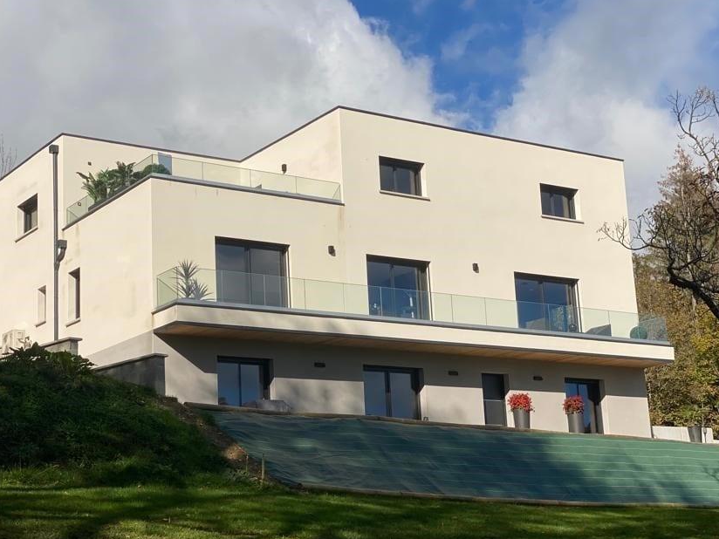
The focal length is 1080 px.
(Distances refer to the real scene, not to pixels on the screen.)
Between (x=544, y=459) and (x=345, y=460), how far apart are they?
19.2 feet

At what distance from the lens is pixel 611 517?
57.3ft

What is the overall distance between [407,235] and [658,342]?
843 cm

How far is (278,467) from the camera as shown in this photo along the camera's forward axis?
1760 cm

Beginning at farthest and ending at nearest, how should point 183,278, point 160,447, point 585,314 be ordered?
point 585,314
point 183,278
point 160,447

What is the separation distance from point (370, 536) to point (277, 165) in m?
20.6

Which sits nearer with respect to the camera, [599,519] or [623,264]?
[599,519]

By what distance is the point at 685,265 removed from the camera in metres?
15.0

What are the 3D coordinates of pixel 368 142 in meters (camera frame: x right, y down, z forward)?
(0.25, -3.54, 30.12)

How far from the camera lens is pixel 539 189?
3342cm

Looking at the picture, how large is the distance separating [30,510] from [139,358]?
11.7m

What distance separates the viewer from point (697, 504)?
73.2 ft

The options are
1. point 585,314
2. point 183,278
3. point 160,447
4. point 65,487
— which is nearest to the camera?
point 65,487

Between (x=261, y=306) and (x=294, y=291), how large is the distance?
1.14 meters

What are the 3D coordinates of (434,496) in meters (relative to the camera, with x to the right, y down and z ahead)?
(1.26, 3.81, 18.01)

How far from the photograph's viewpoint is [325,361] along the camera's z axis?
1075 inches

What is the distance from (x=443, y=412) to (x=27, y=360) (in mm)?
13575

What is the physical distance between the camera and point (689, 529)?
16.0m

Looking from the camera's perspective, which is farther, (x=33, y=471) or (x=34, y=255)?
(x=34, y=255)

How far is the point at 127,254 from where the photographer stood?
88.8 feet

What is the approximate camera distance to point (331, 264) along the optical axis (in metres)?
28.5

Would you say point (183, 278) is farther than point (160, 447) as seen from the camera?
Yes

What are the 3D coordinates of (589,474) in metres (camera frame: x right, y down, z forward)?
(4.79, 4.28, 22.49)
